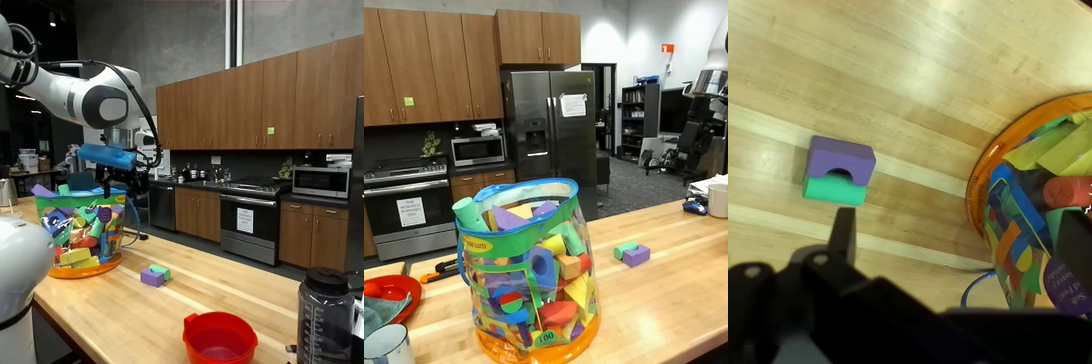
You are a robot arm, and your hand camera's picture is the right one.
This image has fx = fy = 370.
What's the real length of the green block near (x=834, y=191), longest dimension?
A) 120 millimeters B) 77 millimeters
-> B)
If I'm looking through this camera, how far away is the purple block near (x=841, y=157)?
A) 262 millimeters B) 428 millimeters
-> B)
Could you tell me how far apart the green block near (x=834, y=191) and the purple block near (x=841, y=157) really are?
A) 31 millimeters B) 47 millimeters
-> B)
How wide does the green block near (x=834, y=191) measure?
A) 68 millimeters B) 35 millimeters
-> B)
